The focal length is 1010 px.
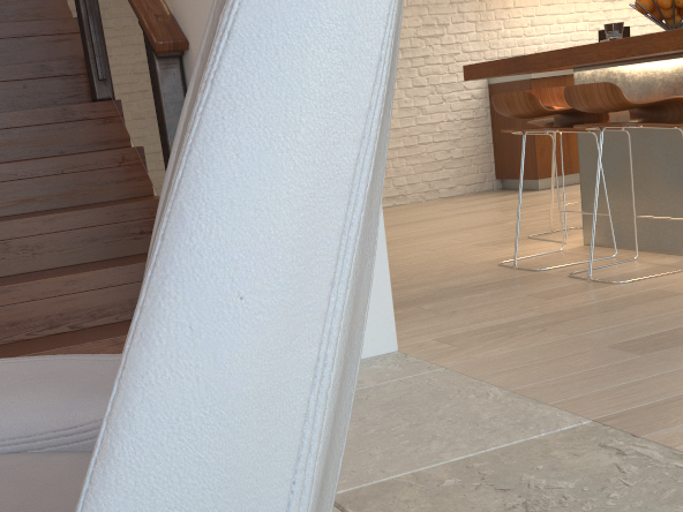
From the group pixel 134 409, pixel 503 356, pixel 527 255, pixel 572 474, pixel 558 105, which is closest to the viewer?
pixel 134 409

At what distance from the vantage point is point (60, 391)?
1.23 m

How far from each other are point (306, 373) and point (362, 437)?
1.77 metres

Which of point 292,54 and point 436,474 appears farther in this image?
point 436,474

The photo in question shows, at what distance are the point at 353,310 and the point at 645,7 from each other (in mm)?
4037

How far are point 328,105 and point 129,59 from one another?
3.18 metres

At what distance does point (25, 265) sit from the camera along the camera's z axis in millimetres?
3594

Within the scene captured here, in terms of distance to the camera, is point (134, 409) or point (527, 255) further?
point (527, 255)

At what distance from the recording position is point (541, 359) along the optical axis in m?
2.94

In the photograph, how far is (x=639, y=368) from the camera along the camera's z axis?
2722 mm

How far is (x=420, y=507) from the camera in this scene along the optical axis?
194 cm

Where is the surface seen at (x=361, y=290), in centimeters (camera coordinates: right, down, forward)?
(2, 3, 75)

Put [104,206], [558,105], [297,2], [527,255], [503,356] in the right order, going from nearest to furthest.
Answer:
[297,2] → [503,356] → [104,206] → [527,255] → [558,105]

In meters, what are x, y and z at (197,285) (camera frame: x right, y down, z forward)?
(-0.09, 0.02, 0.66)

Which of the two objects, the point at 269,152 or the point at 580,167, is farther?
the point at 580,167

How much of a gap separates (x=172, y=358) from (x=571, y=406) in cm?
196

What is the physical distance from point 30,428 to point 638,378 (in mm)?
1838

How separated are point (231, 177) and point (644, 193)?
4.11 meters

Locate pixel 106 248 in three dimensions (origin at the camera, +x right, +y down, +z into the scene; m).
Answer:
(-0.85, -0.02, 3.70)

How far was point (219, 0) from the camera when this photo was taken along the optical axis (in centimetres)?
73

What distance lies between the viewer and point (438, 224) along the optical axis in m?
6.53

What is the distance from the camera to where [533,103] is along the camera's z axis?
4331 millimetres

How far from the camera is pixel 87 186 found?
12.8 ft
